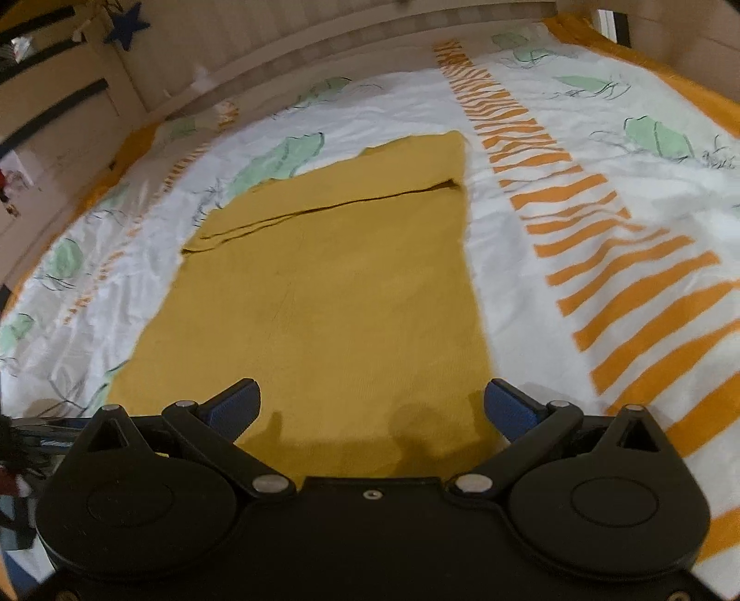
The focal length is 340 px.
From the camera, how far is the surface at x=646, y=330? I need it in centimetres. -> Close to 13.8 centimetres.
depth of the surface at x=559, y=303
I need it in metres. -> 0.196 metres or so.
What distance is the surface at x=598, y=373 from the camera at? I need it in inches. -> Estimated at 5.9 inches.
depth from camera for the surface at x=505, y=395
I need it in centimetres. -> It's about 10.9 centimetres away.
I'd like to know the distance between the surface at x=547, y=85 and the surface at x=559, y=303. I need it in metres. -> Around 0.515 metres.
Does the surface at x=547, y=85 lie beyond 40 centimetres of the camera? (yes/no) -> yes
